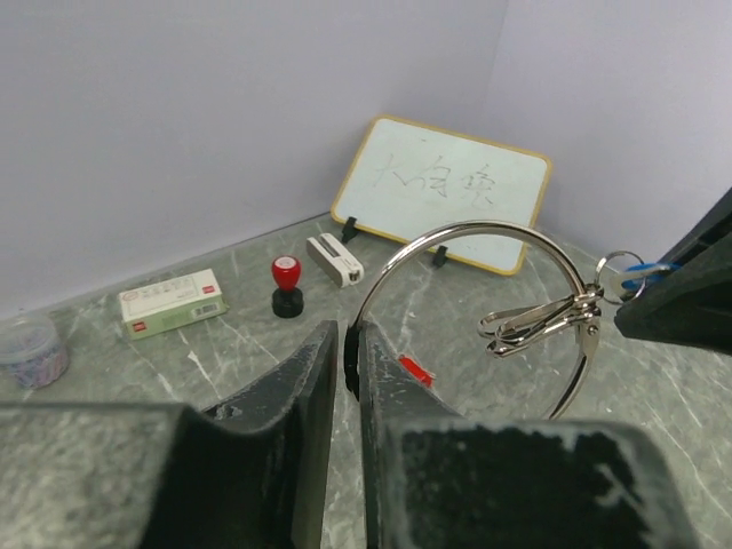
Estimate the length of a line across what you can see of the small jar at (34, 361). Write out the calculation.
True span ~ 7.6 cm
Endpoints: (34, 315), (34, 388)
Span in pixels = 388 - 315 = 73 px
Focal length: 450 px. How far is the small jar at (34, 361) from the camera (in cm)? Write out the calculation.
Distance from the camera = focal length * true span / span in pixels = 450 * 7.6 / 73 = 46.8 cm
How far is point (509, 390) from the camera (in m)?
0.507
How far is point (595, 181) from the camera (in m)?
0.741
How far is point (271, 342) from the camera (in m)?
0.538
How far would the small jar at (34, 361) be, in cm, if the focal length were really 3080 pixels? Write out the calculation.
Distance from the camera = focal length * true span / span in pixels = 3080 * 7.6 / 73 = 320.7 cm
